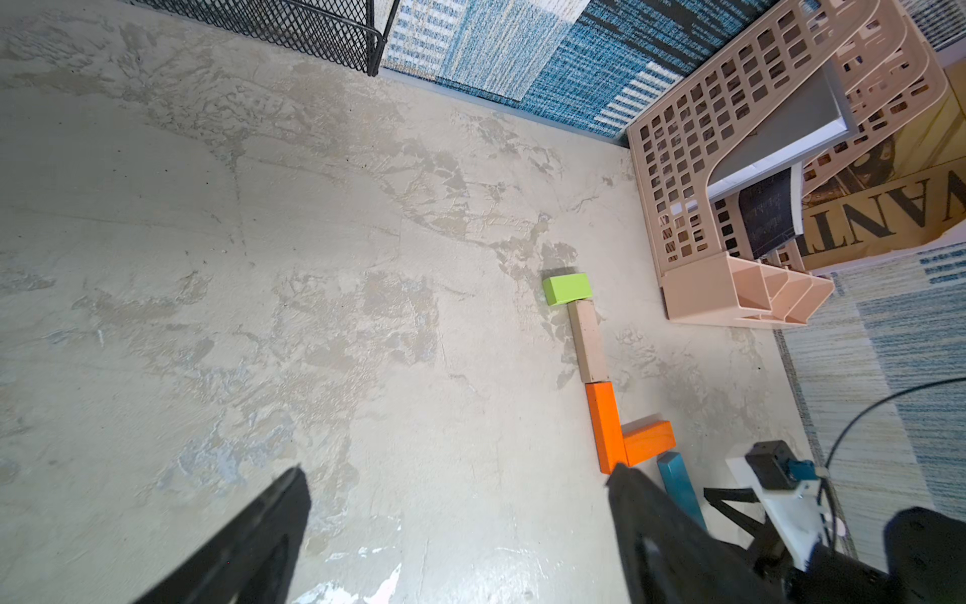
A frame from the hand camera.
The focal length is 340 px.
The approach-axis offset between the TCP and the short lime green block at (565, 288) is 292 mm.
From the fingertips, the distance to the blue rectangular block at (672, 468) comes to 421 mm.
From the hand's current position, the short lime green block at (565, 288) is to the right.
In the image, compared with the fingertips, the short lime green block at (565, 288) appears higher.
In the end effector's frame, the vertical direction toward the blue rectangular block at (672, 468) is down.
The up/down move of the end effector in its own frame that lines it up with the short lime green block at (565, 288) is 83 mm down.
